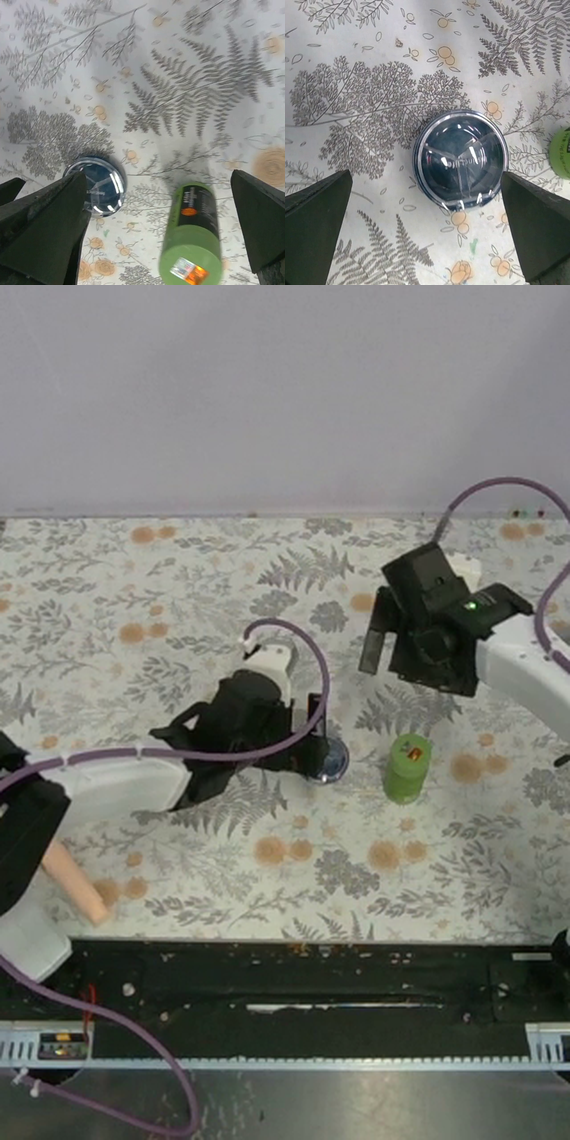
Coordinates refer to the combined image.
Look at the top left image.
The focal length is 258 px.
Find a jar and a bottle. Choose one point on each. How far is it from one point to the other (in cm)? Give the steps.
Jar: at (96, 184), depth ≈ 29.6 cm
Bottle: at (191, 232), depth ≈ 19.9 cm
Difference across the image ≈ 10.0 cm
Depth difference = 29.6 - 19.9 = 9.7 cm
Total distance = √(difference across the image² + depth difference²) = √(10.0² + 9.7²) = 13.9 cm
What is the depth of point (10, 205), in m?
0.10
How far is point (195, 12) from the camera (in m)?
0.23
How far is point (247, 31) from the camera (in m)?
0.23
